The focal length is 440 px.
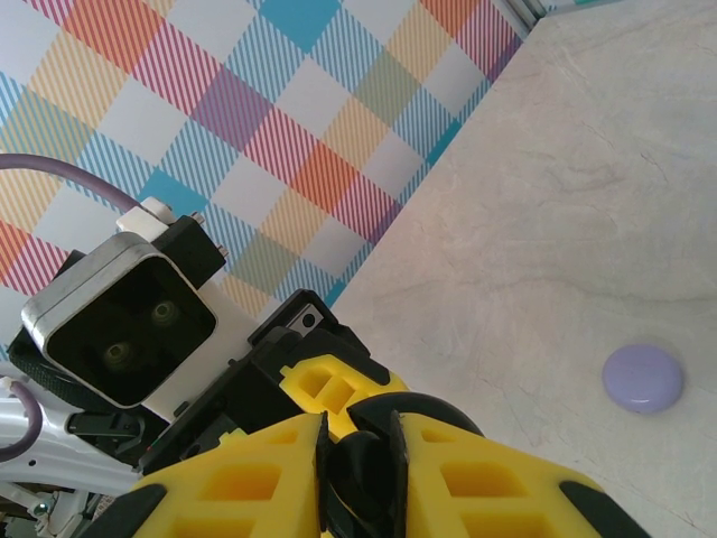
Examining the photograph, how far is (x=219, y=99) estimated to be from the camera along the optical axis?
631 millimetres

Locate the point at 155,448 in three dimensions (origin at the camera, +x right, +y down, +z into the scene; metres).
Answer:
(-0.069, 0.062, 0.152)

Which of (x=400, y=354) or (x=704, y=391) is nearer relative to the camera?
(x=704, y=391)

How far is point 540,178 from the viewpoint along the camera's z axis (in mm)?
511

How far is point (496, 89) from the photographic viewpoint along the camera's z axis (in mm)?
682

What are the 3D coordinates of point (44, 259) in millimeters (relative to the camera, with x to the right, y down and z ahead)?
(-443, -16, 626)

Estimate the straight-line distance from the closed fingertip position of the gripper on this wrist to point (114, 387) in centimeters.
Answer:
8.6

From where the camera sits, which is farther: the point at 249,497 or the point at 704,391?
the point at 704,391

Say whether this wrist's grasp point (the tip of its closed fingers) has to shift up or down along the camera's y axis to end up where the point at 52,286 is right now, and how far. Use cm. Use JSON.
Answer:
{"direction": "up", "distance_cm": 3.0}

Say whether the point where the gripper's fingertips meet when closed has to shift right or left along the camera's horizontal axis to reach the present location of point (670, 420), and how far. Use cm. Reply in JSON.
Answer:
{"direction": "right", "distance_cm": 21.6}

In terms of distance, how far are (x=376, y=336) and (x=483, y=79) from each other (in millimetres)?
491

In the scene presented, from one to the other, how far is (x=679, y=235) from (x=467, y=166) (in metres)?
0.325

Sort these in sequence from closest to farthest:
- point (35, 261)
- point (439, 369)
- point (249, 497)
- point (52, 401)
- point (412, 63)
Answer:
1. point (249, 497)
2. point (52, 401)
3. point (439, 369)
4. point (35, 261)
5. point (412, 63)

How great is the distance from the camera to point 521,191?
526 mm

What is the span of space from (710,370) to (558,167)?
0.275 meters

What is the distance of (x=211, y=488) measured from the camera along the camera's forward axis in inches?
2.57

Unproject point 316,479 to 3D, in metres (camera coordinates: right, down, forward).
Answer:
(-0.006, 0.034, 0.072)

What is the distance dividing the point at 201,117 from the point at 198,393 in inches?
21.81

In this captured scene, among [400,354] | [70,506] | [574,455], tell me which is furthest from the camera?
[70,506]

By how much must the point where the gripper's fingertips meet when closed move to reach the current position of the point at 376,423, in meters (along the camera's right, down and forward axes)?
(0.004, 0.001, 0.012)

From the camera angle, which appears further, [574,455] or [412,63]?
[412,63]

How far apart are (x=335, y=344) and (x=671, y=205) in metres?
0.364

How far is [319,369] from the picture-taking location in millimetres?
147

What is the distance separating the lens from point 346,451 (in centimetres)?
8.8

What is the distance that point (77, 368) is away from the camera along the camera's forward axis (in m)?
0.124

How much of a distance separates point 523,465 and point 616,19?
665 mm

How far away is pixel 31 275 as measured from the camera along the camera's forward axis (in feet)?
2.058
